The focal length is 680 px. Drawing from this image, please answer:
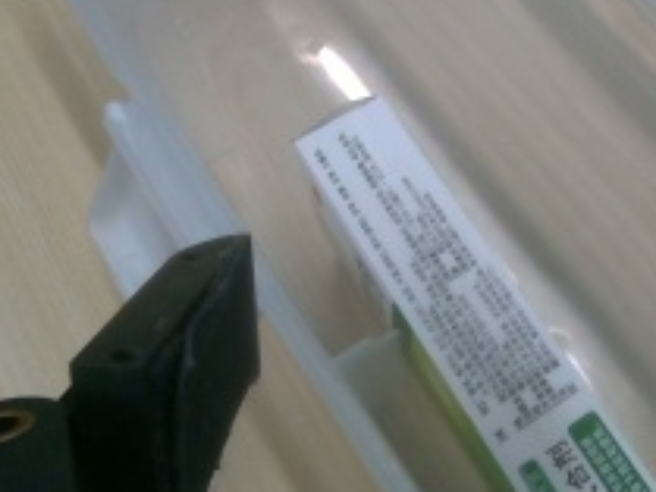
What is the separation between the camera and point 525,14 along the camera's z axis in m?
0.30

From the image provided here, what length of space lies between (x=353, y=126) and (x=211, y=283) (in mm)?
99

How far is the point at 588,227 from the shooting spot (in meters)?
0.26

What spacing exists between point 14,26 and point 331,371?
0.25 meters

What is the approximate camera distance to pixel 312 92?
295 millimetres

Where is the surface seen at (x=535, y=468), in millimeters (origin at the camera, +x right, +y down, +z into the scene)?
(46, 49, 146)

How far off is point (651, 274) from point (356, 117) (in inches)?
5.73

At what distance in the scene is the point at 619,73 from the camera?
0.28m

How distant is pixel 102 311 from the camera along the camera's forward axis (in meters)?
0.27

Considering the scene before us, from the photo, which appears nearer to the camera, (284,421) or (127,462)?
(127,462)

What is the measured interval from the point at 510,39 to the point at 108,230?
185 mm

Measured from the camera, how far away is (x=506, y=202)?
0.880ft

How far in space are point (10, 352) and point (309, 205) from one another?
0.12m

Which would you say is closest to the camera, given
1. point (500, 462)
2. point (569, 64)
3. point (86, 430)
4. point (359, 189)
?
point (86, 430)

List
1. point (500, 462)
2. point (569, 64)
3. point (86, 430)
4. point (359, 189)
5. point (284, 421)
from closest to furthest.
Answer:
point (86, 430) < point (500, 462) < point (359, 189) < point (284, 421) < point (569, 64)

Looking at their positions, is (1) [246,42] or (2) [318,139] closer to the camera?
(2) [318,139]

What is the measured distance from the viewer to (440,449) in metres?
0.24

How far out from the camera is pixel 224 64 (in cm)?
30.5

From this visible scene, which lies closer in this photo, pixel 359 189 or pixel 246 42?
pixel 359 189

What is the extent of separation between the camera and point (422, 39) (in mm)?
297

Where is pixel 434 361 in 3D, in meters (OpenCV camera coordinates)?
(0.025, 0.027, 0.156)

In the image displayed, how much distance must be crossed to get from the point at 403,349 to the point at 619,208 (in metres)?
0.14

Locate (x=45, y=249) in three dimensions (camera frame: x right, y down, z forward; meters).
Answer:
(-0.110, 0.001, 0.285)
